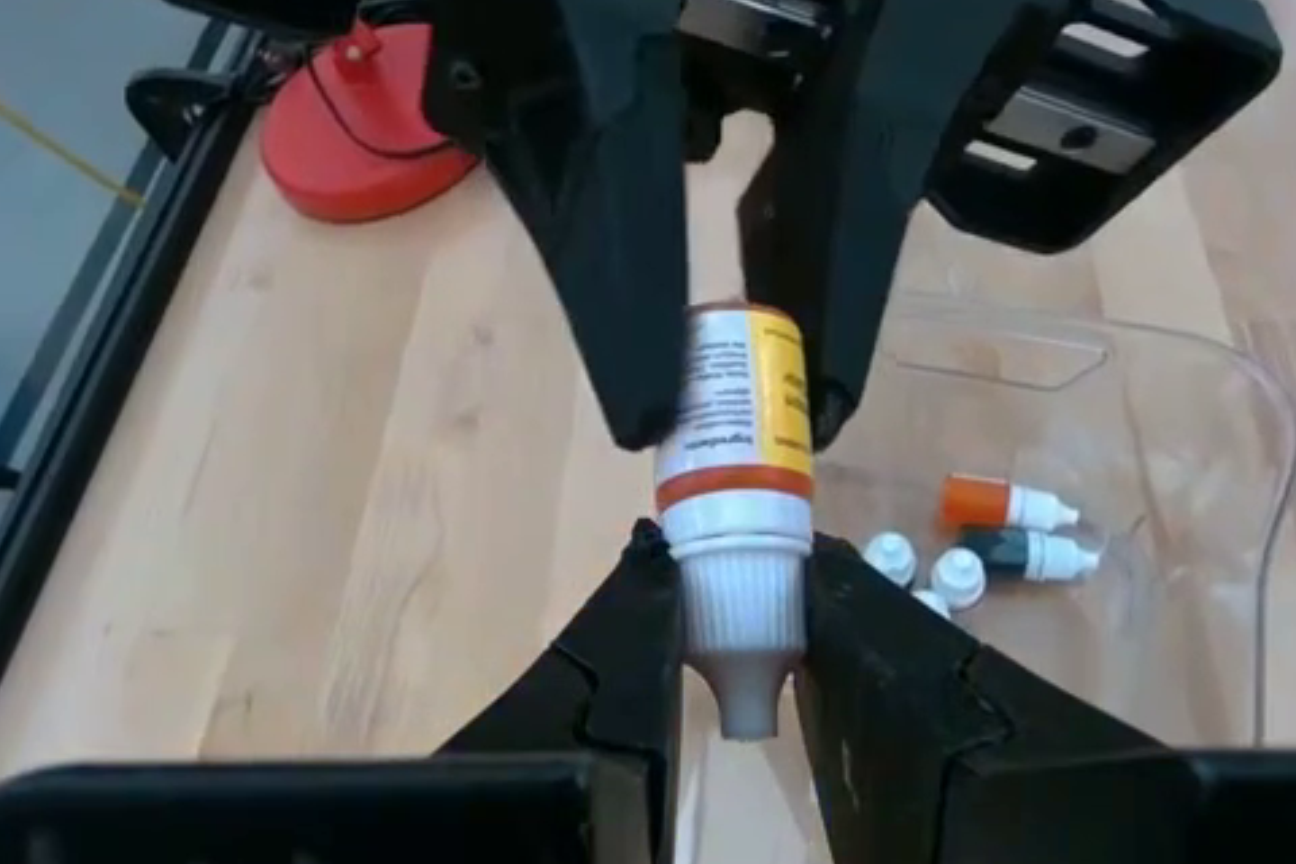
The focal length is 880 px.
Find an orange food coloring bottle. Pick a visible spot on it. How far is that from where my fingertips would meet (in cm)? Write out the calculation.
Where the fingertips would meet: pixel (725, 564), depth ≈ 11.0 cm
Orange food coloring bottle: pixel (738, 417), depth ≈ 10.0 cm
Forward = object depth - fingertip depth = 10.0 - 11.0 = -1.0 cm
Right of the fingertips ≈ 0.1 cm
Down from the fingertips ≈ -1.8 cm
Distance = √(forward² + right² + down²) = √((-1.0)² + 0.1² + (-1.8)²) = 2.1 cm
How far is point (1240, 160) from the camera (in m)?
0.40
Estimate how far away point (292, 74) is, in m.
0.53
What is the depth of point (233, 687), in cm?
36.3
